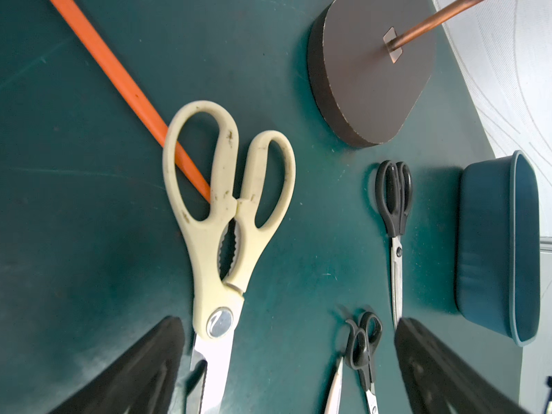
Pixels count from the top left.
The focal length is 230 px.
For the fingertips to be even with the cream-handled shears located at x=227, y=214, the arm must advance 4.8 centimeters.
For the fingertips to be even with the orange rod located at x=123, y=78, the arm must advance 5.8 centimeters.
The horizontal and vertical correction to target the orange rod located at x=123, y=78 is 7.8 centimeters left and 8.7 centimeters up.
The planar move that aligns the end effector with the cream-handled shears located at x=227, y=214 is 3.4 centimeters left and 2.4 centimeters up.
